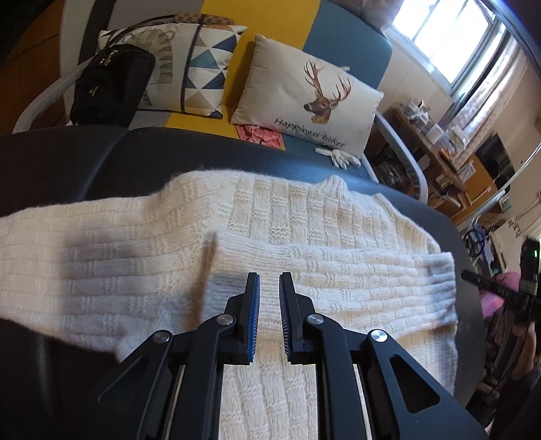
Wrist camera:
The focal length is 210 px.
[INFO] farther target (the cream knitted sweater @ [304, 223], the pink cloth @ [256, 133]): pink cloth
[INFO] estimated depth of the deer cushion @ [304, 98] (centimetres): 54.7
[INFO] the triangle-pattern cushion @ [182, 68] / the cream knitted sweater @ [304, 223] distance (centimetres): 56.2
[INFO] depth margin the triangle-pattern cushion @ [182, 68] over the point at [174, 161] (centimetres): 21.2
